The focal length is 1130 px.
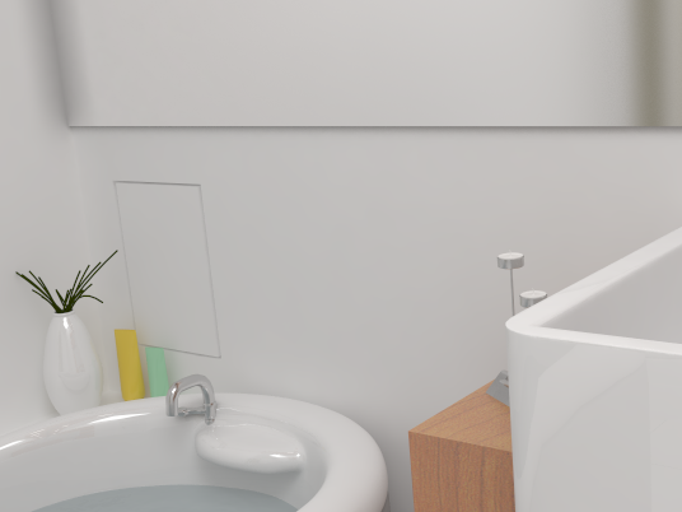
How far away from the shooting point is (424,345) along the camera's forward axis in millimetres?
1822

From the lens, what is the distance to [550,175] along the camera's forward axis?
63.4 inches

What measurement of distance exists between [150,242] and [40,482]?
50 cm

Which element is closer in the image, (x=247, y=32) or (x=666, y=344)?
(x=666, y=344)

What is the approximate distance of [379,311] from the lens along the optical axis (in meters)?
1.86

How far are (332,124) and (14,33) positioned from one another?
70cm

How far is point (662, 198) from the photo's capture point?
1513mm

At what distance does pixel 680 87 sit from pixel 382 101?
1.57 feet

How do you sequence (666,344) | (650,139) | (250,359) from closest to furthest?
(666,344), (650,139), (250,359)

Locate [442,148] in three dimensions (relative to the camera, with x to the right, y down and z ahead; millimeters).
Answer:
(154, -163, 1714)

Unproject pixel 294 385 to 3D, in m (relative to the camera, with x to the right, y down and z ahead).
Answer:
(-0.08, 0.23, 2.03)

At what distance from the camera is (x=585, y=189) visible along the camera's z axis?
5.18 ft

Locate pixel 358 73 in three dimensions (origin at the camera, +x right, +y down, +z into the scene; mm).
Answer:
(27, -285, 1771)

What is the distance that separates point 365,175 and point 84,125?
2.22ft

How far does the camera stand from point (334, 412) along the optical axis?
1920mm

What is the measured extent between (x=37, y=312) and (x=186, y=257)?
332 millimetres

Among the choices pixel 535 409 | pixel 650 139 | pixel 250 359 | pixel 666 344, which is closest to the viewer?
pixel 666 344

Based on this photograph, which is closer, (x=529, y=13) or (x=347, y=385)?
(x=529, y=13)

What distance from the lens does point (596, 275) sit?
123cm

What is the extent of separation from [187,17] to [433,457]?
0.96 meters

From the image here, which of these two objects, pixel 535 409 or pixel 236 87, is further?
pixel 236 87

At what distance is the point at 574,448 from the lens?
1040 mm

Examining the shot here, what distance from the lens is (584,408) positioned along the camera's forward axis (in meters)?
1.02
